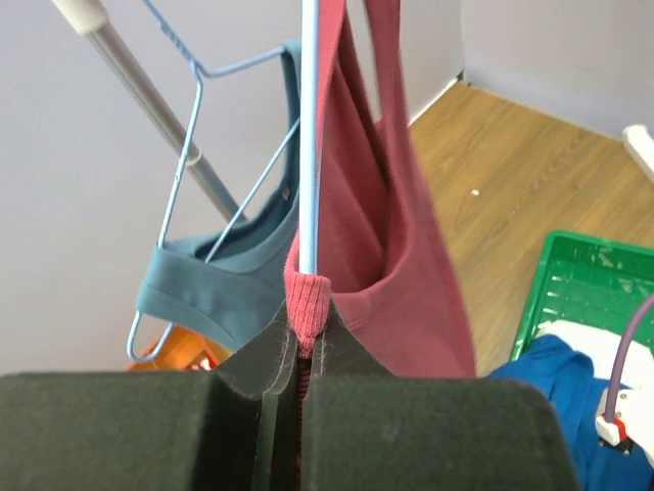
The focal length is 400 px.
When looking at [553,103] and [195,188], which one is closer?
[195,188]

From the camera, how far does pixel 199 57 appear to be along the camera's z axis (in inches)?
20.51

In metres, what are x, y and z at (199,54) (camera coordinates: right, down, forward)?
(-0.170, -0.256, 0.520)

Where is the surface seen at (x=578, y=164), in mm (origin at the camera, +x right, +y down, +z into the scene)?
(431, -149, 684)

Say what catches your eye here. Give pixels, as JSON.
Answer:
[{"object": "thin light-blue wire hanger", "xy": [310, 133]}]

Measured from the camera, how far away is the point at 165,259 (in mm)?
303

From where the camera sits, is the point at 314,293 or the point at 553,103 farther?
the point at 553,103

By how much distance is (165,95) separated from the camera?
0.520m

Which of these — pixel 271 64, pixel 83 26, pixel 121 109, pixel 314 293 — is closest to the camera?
pixel 314 293

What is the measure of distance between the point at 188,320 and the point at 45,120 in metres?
0.324

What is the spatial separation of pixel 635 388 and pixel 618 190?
1.029ft

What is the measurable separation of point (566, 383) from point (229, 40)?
0.625m

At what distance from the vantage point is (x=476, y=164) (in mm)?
749

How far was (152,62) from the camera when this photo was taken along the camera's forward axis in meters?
0.492

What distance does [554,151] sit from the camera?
28.01 inches

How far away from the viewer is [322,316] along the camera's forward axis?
105 millimetres

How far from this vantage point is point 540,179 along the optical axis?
0.692 metres

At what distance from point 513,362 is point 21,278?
0.656 meters
